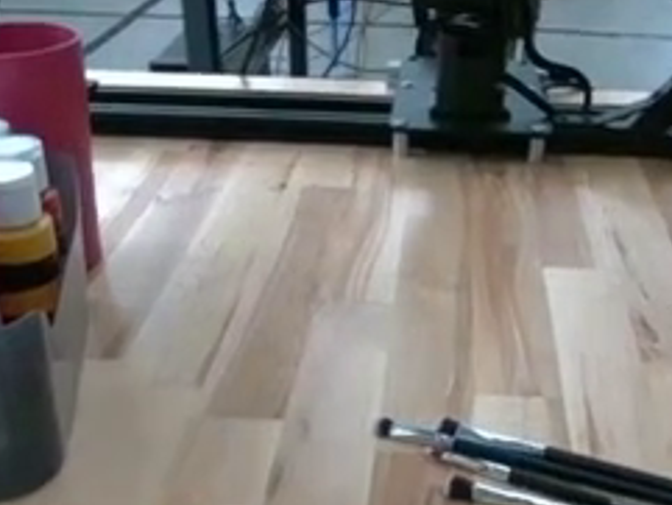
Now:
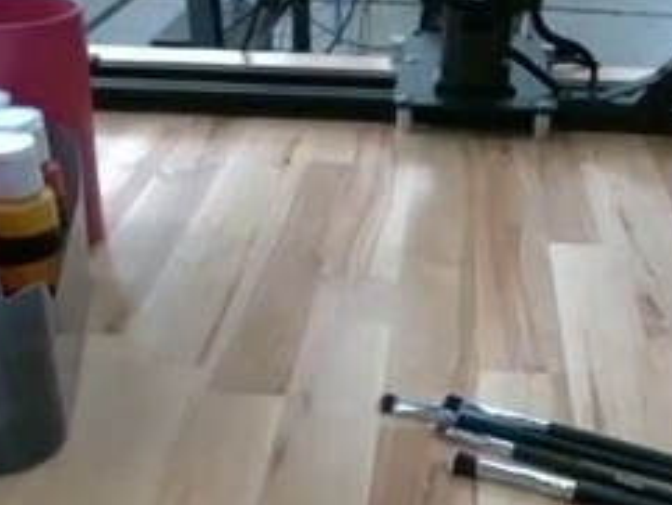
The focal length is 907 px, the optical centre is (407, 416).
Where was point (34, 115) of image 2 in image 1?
[33, 144]
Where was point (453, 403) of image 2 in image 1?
[449, 427]
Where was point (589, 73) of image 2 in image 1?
[584, 98]
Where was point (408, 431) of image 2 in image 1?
[404, 455]
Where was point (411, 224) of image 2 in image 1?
[407, 248]
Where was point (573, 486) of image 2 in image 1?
out of view
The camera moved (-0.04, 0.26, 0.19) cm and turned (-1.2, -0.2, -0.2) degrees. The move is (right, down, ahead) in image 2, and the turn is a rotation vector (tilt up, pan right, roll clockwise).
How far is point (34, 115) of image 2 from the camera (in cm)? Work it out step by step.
In image 1: (33, 144)
Lens distortion: small
Without the rotation = (33, 144) rotated by (1.2, 0.2, 0.2) degrees = (35, 122)
Disparity in y = 122 - 115 = 7 px, too small to triangulate
Depth ≈ 41.2 cm
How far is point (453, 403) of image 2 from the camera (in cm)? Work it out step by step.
In image 1: (449, 427)
Lens distortion: small
Without the rotation = (449, 427) rotated by (1.2, 0.2, 0.2) degrees = (452, 408)
Disparity in y = 408 - 403 = 5 px, too small to triangulate
Depth ≈ 41.6 cm
